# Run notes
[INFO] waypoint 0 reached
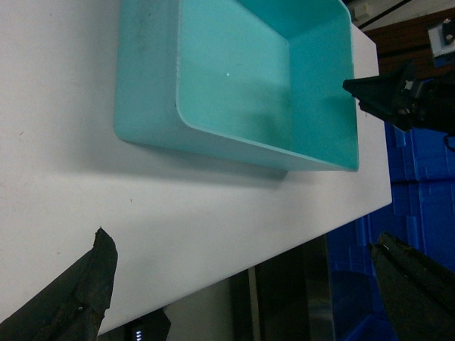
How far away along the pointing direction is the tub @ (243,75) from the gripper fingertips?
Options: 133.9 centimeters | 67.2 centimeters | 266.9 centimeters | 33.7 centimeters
33.7 centimeters
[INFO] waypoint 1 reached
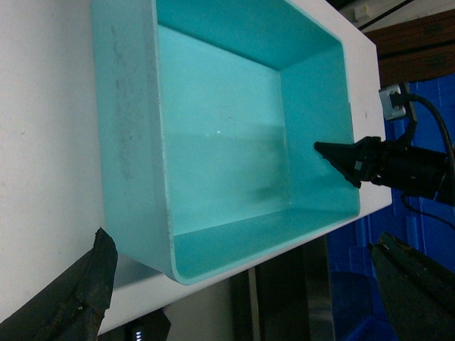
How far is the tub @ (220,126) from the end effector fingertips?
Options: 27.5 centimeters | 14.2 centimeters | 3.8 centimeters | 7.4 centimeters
27.5 centimeters
